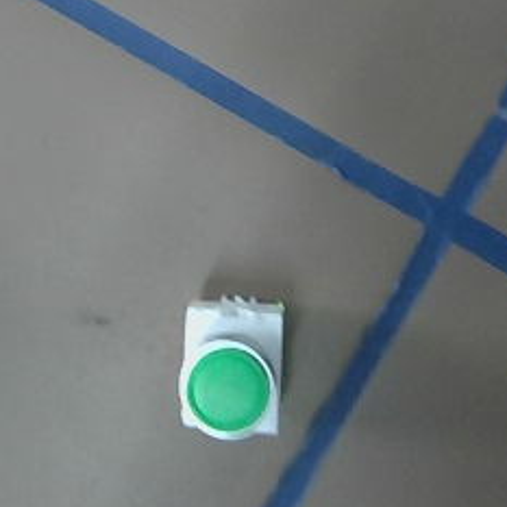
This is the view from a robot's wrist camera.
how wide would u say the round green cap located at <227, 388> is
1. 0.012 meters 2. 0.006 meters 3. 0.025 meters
3. 0.025 meters
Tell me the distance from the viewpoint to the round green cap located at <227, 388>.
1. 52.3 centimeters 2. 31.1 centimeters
2. 31.1 centimeters
